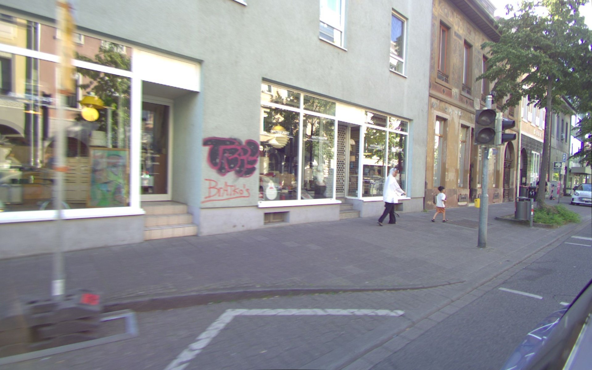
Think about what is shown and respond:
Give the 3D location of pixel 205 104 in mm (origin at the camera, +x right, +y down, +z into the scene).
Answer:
(-1675, -1423, 5918)

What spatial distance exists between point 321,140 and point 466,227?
4705 millimetres

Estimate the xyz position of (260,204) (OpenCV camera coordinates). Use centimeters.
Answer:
(-71, 49, 684)

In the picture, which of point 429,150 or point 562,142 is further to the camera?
point 562,142

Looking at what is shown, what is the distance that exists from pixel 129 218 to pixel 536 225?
37.6 feet

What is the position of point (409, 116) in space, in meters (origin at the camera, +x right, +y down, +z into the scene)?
(4.21, -2.25, 11.01)

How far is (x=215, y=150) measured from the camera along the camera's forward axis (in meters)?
6.07

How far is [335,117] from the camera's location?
28.3 feet

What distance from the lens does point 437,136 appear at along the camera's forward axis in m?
12.6

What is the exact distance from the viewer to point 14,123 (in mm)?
9984

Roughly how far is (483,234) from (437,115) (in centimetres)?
621

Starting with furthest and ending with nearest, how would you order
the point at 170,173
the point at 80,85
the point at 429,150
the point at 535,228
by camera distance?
the point at 429,150 → the point at 535,228 → the point at 170,173 → the point at 80,85

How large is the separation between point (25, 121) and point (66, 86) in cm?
1050

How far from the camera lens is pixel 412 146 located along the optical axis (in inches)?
439

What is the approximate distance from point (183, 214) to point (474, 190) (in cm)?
1517

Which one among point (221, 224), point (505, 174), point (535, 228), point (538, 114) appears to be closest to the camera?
point (221, 224)

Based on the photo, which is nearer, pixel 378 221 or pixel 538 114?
pixel 378 221

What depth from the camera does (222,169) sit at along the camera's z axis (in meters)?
6.18

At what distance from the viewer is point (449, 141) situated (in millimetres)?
13336

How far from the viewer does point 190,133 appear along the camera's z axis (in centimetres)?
635

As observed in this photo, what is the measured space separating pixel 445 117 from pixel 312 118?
7.14 meters

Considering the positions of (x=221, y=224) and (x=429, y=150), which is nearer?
(x=221, y=224)

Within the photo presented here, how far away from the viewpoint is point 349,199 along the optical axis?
976cm
